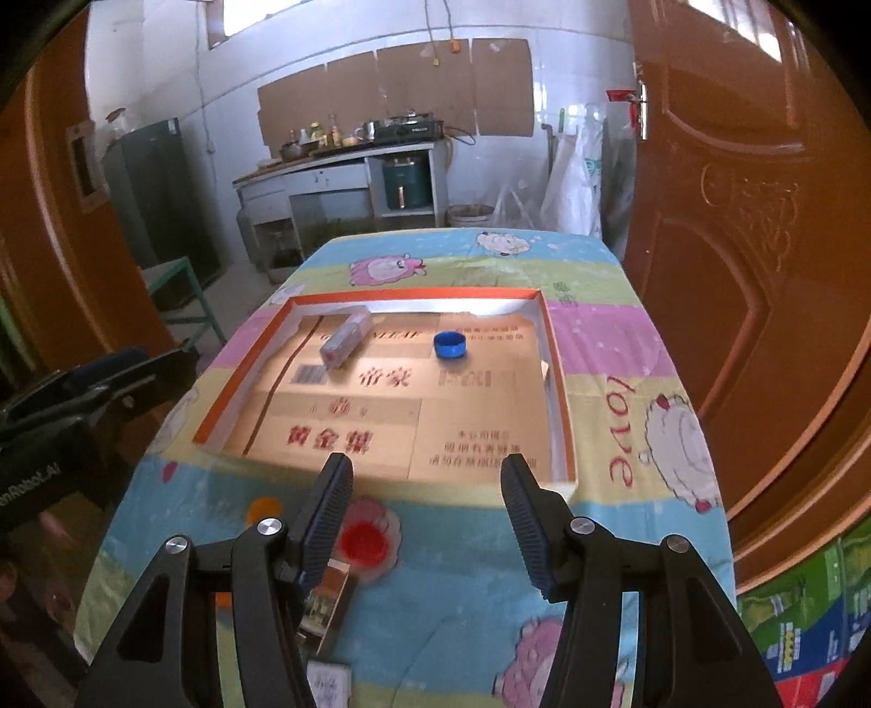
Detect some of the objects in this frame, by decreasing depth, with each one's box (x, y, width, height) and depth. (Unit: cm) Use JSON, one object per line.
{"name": "black gas stove", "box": [371, 118, 73, 28], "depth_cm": 126.3}
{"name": "white plastic bag", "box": [488, 184, 49, 45], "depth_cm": 117.1}
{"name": "white plastic bag", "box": [541, 104, 63, 135], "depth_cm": 115.5}
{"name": "green metal stool", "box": [141, 257, 86, 93], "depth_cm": 110.7}
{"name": "small white box", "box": [320, 307, 53, 62], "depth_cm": 33.2}
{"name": "blue bottle cap", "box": [433, 331, 33, 28], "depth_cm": 32.1}
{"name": "red bottle cap", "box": [340, 521, 48, 47], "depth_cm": 19.1}

